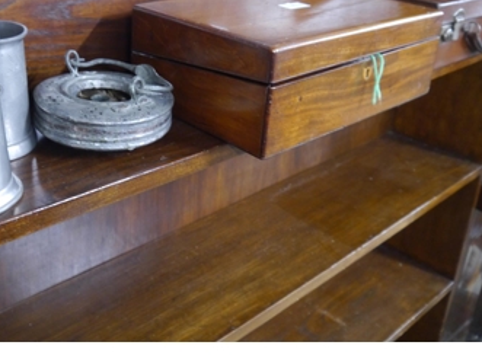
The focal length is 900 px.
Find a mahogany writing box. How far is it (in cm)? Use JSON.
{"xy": [287, 58], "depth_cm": 88.5}
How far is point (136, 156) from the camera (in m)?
0.888
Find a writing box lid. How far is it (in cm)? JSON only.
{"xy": [278, 29], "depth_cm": 93.4}
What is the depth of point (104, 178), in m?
0.845
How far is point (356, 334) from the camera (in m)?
1.336
